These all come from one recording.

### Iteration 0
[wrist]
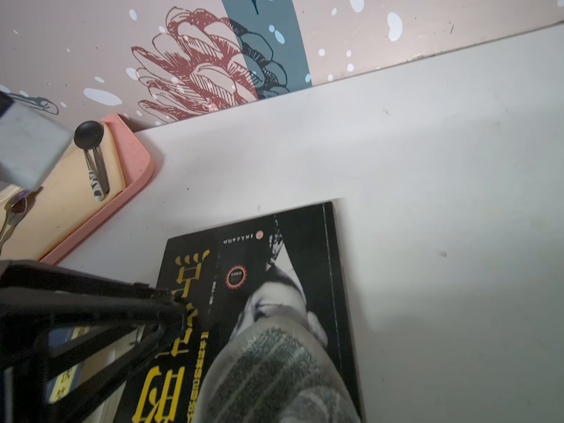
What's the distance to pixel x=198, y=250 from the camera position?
Approximately 19.5 cm.
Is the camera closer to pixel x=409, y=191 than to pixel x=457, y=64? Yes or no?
yes
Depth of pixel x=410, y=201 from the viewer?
16.2 cm.
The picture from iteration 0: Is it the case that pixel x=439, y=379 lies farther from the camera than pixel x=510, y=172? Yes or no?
no

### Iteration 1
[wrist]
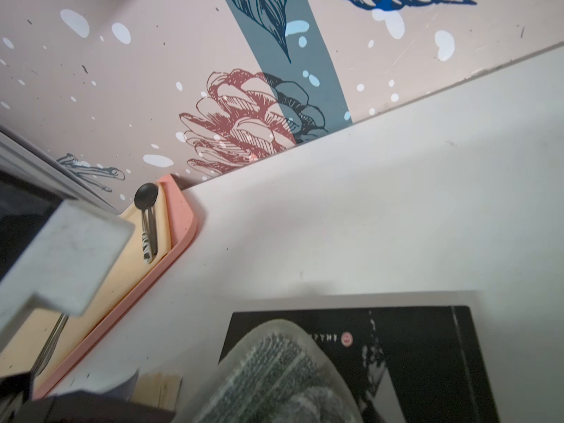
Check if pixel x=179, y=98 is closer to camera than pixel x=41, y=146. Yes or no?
yes
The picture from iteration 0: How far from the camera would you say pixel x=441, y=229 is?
I'd estimate 14.6 cm.
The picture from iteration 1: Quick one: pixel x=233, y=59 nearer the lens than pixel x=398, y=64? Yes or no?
no
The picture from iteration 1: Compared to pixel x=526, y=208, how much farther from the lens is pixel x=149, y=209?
About 27.2 cm.
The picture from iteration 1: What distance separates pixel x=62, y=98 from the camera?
Roughly 39.3 cm from the viewpoint.
